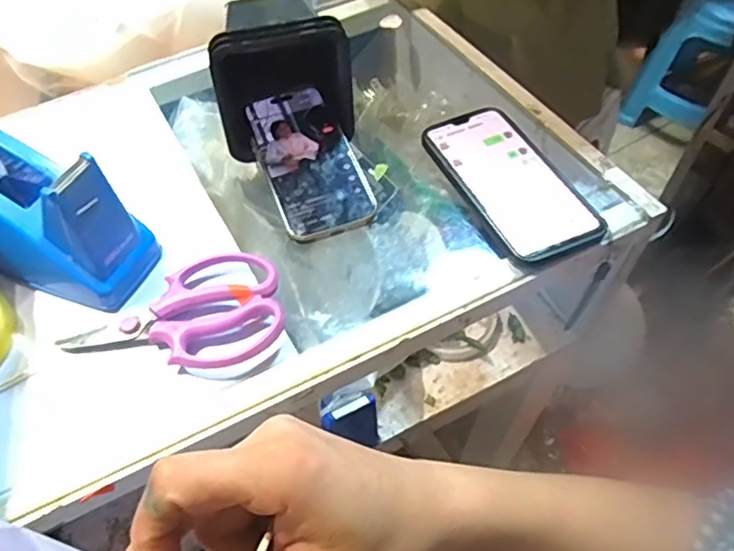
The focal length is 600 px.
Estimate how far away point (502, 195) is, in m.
0.462
